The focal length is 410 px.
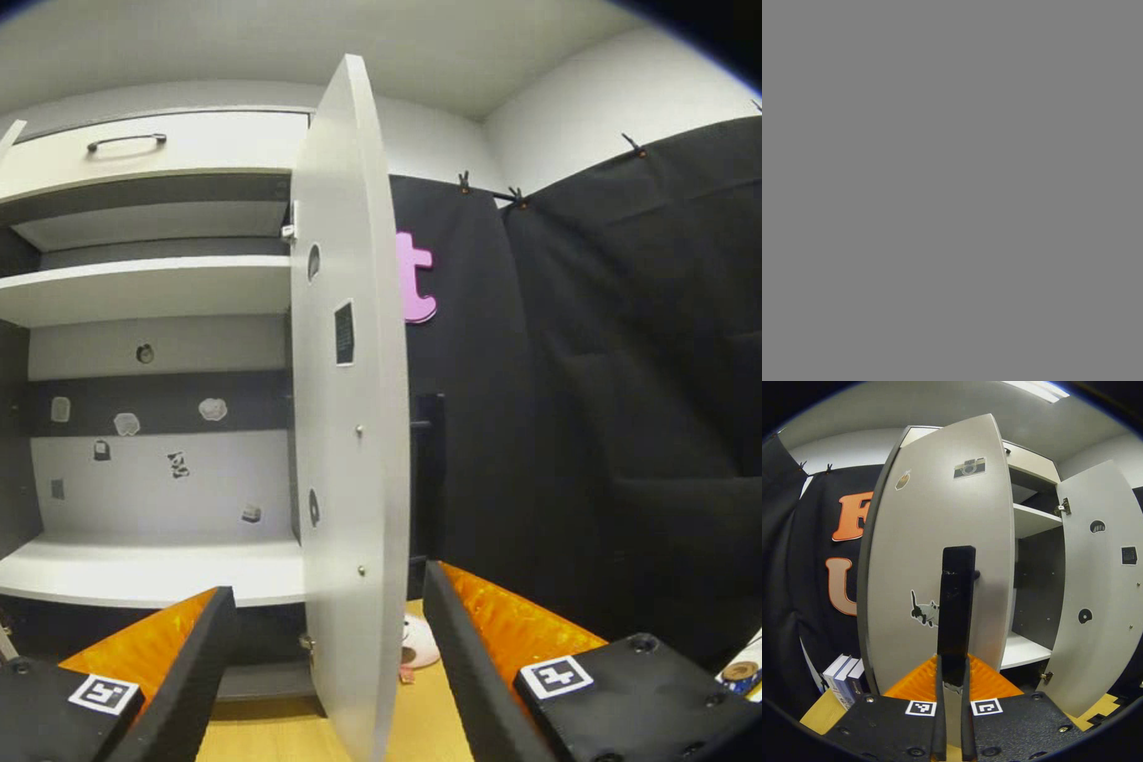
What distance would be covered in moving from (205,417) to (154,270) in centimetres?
32.9

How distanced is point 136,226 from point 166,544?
605 millimetres

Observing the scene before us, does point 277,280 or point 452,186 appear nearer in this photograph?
point 277,280

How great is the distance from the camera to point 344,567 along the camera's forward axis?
0.817 ft

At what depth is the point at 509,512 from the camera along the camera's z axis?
3.118 ft

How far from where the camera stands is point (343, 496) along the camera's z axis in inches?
9.91

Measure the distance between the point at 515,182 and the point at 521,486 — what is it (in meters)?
1.264

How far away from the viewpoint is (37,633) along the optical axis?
313 millimetres

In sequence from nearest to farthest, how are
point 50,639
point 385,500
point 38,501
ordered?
point 385,500 < point 50,639 < point 38,501

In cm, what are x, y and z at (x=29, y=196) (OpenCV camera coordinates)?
(-44.5, -30.6, 31.7)

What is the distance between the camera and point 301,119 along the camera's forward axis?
0.456 m

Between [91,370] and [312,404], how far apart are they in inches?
19.17

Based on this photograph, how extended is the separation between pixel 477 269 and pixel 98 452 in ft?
3.169

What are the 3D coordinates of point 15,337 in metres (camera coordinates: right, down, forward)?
(-0.590, -0.104, 0.444)

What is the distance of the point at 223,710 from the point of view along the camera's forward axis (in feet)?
1.316

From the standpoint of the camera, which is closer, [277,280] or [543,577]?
[277,280]

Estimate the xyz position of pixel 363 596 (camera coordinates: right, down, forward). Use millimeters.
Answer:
(-6, 150, 211)

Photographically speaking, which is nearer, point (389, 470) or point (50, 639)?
point (389, 470)

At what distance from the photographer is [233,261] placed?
410 mm

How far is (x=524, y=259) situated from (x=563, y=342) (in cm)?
30.7

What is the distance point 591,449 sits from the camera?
0.922 meters

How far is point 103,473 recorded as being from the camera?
54.0 centimetres

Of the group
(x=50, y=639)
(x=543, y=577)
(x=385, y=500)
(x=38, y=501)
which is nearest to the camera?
(x=385, y=500)
